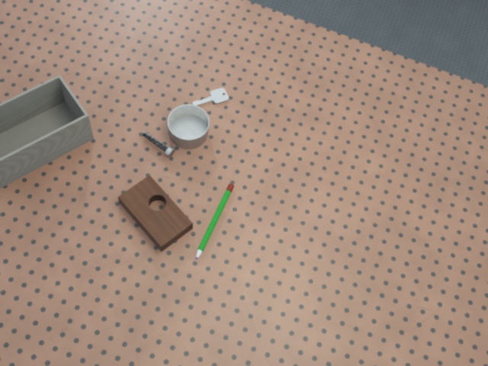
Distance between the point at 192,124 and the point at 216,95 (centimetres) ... 6.2
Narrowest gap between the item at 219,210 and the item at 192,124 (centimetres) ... 7.1
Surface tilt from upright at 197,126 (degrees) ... 90
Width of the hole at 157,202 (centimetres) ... 2.3
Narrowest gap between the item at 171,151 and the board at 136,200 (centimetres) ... 3.9
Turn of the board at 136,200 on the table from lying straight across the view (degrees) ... 49
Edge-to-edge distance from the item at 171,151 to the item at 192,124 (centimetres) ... 0.8
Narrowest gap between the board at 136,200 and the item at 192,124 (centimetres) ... 6.2
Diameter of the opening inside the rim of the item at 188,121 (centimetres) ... 5.4
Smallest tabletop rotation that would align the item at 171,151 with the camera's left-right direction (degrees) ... 37
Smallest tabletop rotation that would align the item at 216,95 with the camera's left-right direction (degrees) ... 23
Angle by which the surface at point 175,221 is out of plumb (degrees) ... 90
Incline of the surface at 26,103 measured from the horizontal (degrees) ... 90
